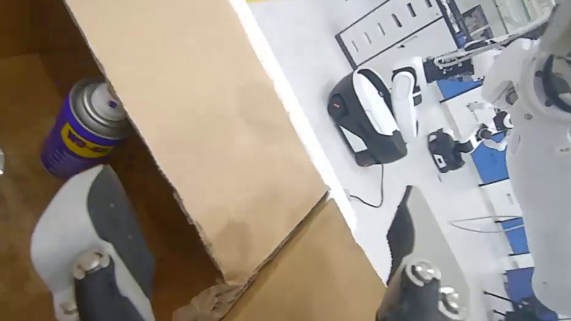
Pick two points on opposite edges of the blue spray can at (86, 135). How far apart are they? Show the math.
Actual size: about 4.0 cm
Edge pixels: (60, 110), (106, 155)
Size in the image = sqrt((106 - 60)^2 + (155 - 110)^2) = 64 px
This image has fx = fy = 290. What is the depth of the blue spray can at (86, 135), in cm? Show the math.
Distance = focal length * actual size / size in the image = 290 * 4.0 / 64 = 18.1 cm
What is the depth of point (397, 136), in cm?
195.6
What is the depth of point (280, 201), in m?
0.201
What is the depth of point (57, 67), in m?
0.260
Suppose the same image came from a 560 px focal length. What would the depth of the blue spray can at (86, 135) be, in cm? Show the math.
Distance = focal length * actual size / size in the image = 560 * 4.0 / 64 = 35.0 cm
